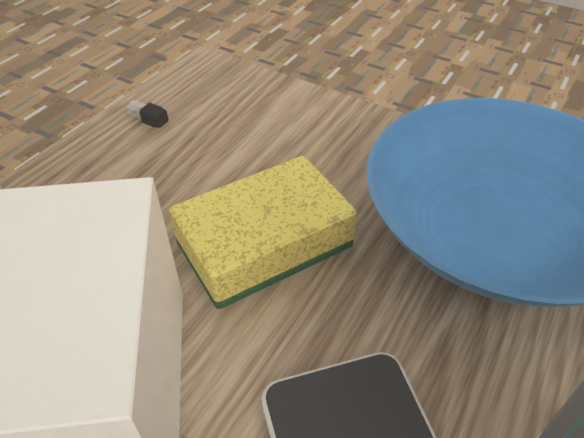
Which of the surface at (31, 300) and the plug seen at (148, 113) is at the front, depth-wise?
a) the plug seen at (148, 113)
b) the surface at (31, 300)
b) the surface at (31, 300)
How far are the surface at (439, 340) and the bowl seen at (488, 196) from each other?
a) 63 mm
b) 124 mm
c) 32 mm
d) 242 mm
b) 124 mm
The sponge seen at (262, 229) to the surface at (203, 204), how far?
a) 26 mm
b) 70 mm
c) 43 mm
c) 43 mm
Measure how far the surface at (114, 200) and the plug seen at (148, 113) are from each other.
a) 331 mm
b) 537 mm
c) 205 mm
c) 205 mm
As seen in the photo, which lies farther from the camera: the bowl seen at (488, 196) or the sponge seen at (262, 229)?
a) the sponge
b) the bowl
b) the bowl
